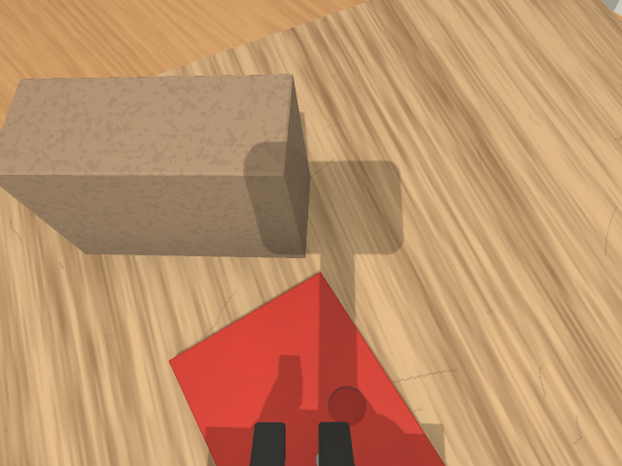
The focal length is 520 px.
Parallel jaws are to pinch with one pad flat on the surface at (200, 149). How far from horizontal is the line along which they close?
~90 deg
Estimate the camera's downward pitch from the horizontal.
~65 deg
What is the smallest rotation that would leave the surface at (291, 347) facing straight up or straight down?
~0 deg
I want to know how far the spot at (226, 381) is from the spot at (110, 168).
~9cm
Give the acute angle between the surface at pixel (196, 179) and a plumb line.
~2 deg
